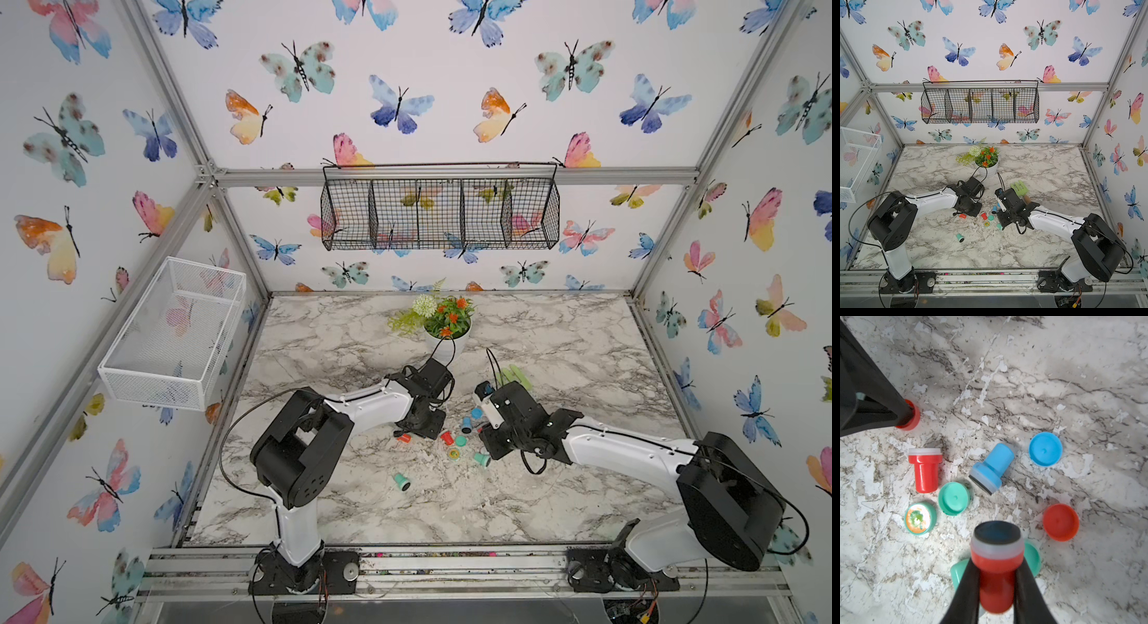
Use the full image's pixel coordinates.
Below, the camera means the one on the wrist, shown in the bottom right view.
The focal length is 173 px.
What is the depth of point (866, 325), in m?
0.18
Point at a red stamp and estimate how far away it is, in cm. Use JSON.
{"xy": [995, 590], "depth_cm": 7.6}
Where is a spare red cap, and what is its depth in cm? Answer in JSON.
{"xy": [1060, 521], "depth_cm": 13.7}
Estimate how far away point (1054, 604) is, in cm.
13.4
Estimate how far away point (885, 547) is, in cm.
15.7
